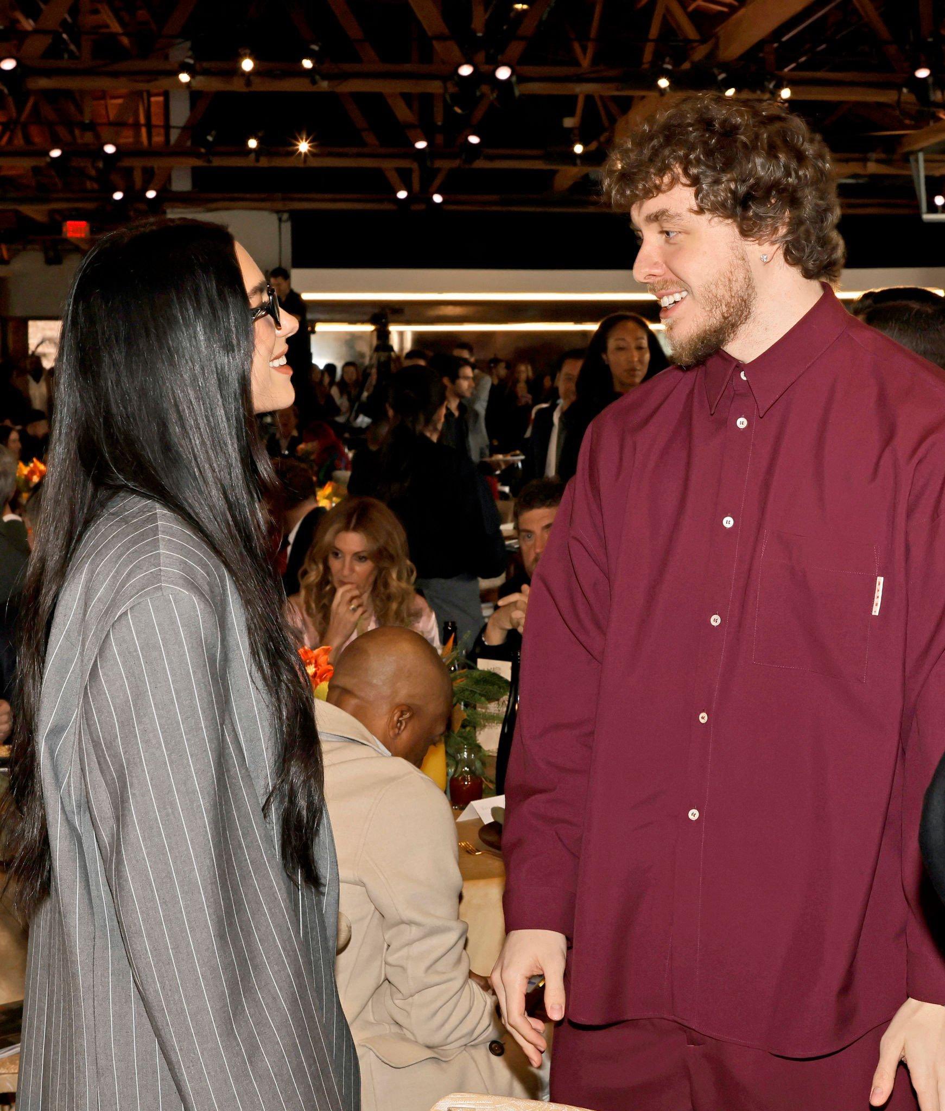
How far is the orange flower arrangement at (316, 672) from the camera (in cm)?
235.2
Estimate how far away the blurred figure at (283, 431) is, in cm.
727.3
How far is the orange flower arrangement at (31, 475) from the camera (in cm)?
615.2
